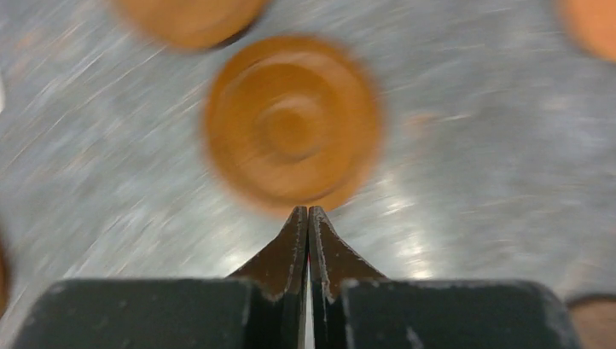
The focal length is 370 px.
The surface at column 78, row 204 vs the surface at column 603, row 74: is the first one farther from the camera? Return a boolean. true
How far from the camera would you say the surface at column 46, row 126 is in inches? Just the number. 9.5
Need depth of the surface at column 433, row 141 from the camera. (Unit: inches) Just the number. 8.7
Please tell me the depth of the surface at column 585, row 151 as seen from the camera. (Unit: inches) Just the number. 8.4
Find the distance between the surface at column 204, row 273 and the camera. (Unit: inches) Just the number. 9.5
